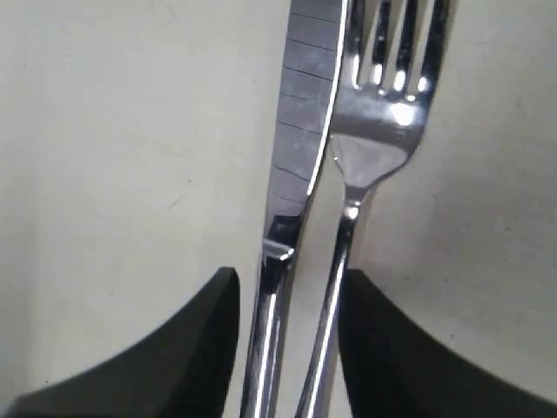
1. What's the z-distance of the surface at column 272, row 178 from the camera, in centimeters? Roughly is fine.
13 cm.
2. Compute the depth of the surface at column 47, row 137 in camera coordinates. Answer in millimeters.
171 mm.
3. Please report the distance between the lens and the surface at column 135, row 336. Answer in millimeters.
170 mm.
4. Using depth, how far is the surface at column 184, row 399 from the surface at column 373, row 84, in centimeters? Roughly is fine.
9 cm.
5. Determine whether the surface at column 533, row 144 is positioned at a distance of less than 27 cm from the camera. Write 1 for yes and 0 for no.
1
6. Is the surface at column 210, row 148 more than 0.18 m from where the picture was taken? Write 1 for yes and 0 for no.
0
